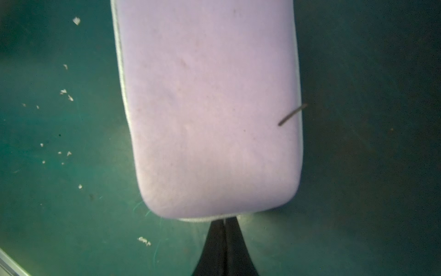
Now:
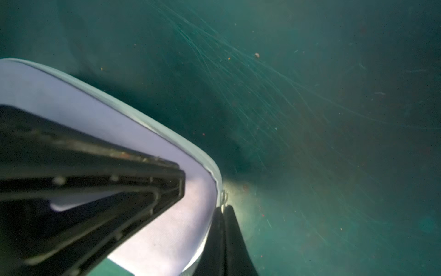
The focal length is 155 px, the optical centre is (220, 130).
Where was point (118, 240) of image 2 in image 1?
moved
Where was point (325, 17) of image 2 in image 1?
out of view
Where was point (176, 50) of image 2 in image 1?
out of view
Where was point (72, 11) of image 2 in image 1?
out of view
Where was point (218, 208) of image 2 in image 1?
moved
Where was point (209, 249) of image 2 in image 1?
on the gripper
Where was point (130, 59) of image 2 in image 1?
out of view
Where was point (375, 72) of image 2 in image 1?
out of view
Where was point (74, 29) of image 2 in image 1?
out of view
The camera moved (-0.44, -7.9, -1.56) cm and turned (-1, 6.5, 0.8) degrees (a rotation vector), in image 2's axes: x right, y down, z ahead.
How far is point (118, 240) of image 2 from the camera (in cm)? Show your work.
Match in image 1: it moved, so can't triangulate
Estimated depth ≈ 6.3 cm
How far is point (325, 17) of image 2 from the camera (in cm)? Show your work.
Match in image 1: out of view, so can't triangulate
Estimated depth ≈ 11.1 cm
